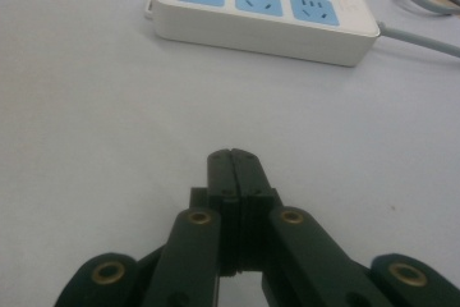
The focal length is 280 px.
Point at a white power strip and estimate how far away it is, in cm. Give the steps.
Location: (325, 31)
Endpoints: (157, 33), (378, 33)
Apparent size = 378 - 157 = 221 px
Physical size ≈ 16.1 cm
Distance from the camera = focal length · physical size / apparent size = 280 · 16.1 / 221 = 20.4 cm
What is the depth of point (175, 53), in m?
0.202
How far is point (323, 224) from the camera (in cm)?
14.7
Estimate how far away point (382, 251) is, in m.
0.144
